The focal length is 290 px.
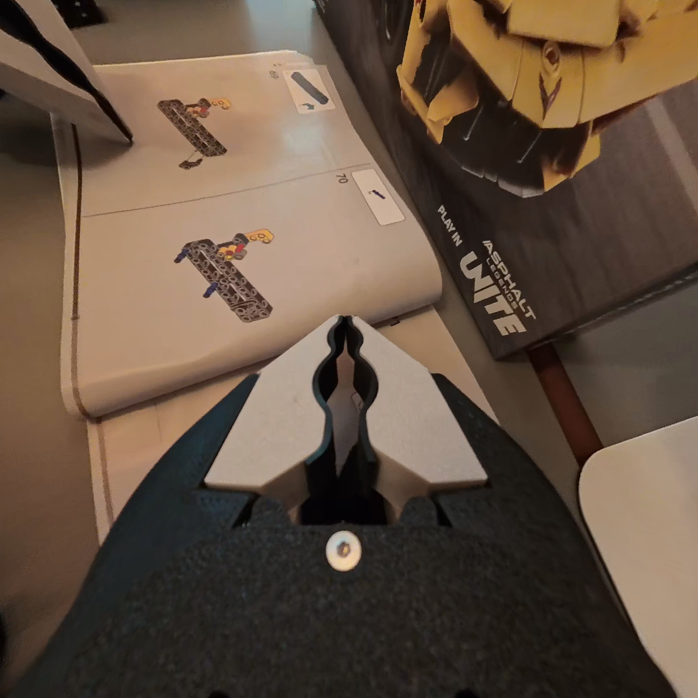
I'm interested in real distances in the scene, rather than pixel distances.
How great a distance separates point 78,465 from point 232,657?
14.5cm

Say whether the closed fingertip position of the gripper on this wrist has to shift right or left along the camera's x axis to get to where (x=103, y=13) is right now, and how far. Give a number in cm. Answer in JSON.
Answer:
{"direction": "left", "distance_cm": 20.3}

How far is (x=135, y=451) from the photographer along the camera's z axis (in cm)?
13.5

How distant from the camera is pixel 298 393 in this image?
0.289 ft

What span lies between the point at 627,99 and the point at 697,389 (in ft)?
0.649

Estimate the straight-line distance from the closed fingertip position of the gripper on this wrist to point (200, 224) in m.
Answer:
0.108

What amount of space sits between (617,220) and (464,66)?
108 mm

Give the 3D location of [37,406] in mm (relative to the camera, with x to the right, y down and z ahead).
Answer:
(-149, 27, 140)

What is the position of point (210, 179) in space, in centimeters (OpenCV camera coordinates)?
(-9.1, -11.2, 19.3)

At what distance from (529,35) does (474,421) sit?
0.485 feet

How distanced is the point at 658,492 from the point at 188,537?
22.8 cm

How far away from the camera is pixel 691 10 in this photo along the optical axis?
7.6 cm

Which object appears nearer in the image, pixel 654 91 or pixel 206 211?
pixel 654 91

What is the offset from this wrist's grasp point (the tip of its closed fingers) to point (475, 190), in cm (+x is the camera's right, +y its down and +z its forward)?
(6.8, -6.9, 0.3)

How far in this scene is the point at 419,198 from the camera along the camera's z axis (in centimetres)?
20.2

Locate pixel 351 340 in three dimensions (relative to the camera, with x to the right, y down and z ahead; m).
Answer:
(0.001, -0.004, 0.124)

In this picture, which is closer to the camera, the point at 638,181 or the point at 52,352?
the point at 638,181

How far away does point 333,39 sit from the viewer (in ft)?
0.858

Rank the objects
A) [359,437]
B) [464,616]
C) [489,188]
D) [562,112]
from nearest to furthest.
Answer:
[464,616], [359,437], [562,112], [489,188]

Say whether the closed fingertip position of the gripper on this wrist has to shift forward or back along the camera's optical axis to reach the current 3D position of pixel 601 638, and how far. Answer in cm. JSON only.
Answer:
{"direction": "back", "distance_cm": 10.9}

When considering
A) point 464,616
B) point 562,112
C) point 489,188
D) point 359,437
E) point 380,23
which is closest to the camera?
point 464,616

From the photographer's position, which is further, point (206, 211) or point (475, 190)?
point (206, 211)

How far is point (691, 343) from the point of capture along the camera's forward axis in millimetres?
200

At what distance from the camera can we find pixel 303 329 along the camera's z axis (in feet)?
0.493

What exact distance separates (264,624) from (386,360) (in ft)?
0.245

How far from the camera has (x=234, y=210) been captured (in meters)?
0.179

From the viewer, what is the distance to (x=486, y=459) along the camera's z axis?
6.9 centimetres
